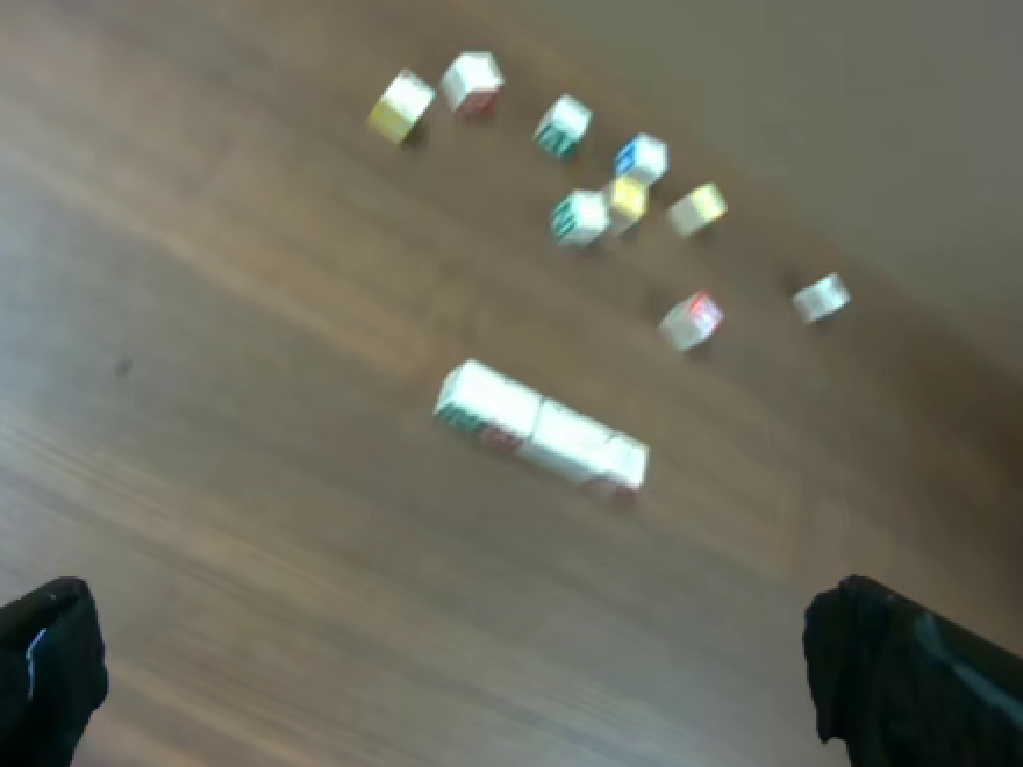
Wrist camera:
Which side border of the image, left or right, has more space between it and the pale wooden cube at (696, 210)?
Answer:
left
Which side, left or right, should the arm veer to deliberately nudge the pale wooden cube at (696, 210)?
Answer:
right
